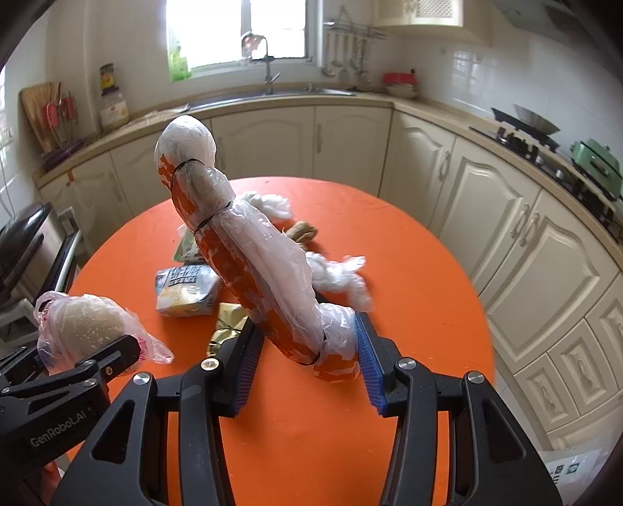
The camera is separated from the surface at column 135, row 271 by 0.261 metres.
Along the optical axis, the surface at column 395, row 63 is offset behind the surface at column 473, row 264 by 0.416 metres.
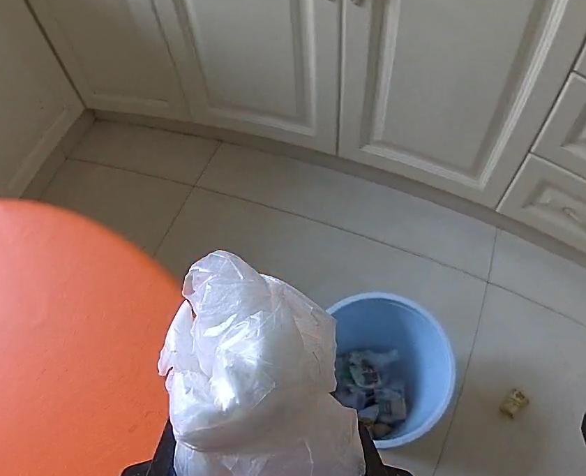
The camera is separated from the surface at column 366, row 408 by 0.799 metres.
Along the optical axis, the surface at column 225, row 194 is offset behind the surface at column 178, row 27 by 0.228 metres.
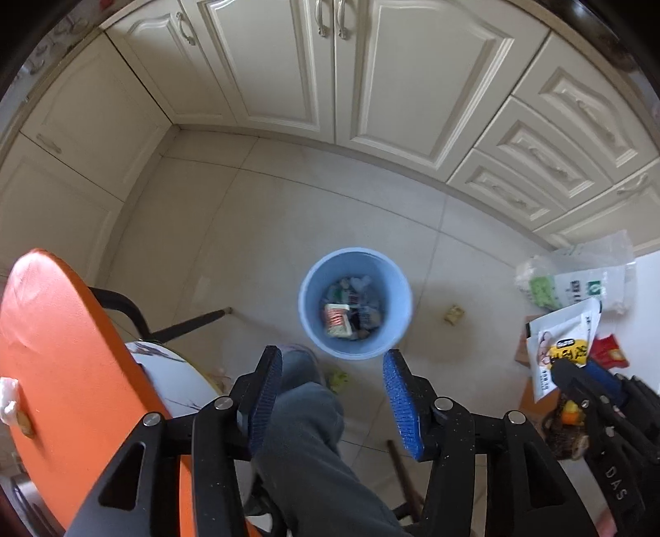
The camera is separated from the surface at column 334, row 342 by 0.667 metres.
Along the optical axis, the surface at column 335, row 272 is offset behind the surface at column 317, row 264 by 0.113 metres.
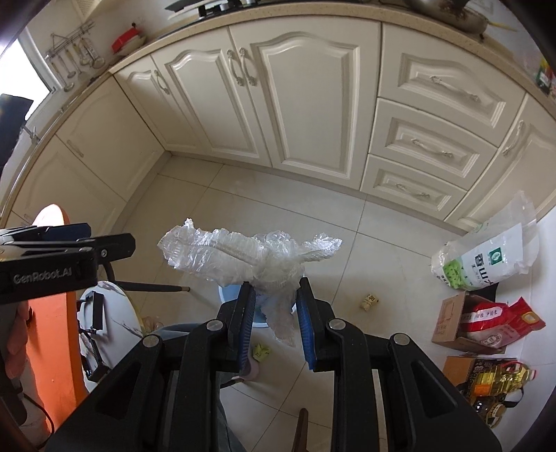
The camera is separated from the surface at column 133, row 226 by 1.112 metres.
